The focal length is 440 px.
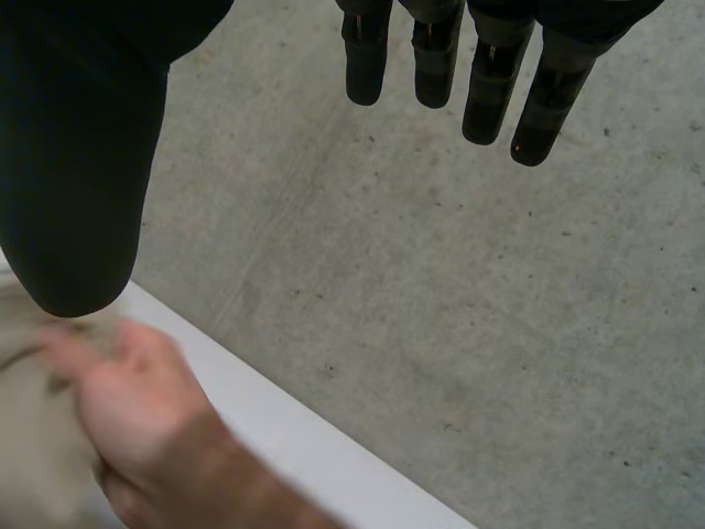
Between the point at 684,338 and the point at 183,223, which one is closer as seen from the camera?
the point at 684,338

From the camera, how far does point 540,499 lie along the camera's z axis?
63.8 centimetres

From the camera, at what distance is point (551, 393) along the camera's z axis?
2.069 feet

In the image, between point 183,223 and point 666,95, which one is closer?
point 666,95

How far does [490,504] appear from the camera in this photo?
2.146 feet

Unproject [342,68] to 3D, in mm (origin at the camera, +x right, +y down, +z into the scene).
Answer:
(-10, -305, 686)

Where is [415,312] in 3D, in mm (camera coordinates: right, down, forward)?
(104, 80, 672)

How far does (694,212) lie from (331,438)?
0.606m

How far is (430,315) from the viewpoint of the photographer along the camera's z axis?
26.27 inches

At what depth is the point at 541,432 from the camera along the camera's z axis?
635mm

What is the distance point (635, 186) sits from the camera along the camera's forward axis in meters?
0.599

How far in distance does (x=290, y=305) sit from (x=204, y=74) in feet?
1.382

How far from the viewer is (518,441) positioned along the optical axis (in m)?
0.643

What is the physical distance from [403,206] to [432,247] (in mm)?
77

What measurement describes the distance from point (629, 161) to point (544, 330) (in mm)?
264

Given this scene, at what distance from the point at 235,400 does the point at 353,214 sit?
1.075 feet

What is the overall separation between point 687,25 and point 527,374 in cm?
52.4

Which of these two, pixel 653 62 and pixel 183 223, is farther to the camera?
pixel 183 223

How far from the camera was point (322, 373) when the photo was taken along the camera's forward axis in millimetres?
708

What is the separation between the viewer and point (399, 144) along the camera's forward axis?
2.199 feet

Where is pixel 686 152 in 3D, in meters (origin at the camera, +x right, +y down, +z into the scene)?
(0.459, -0.147, 0.583)
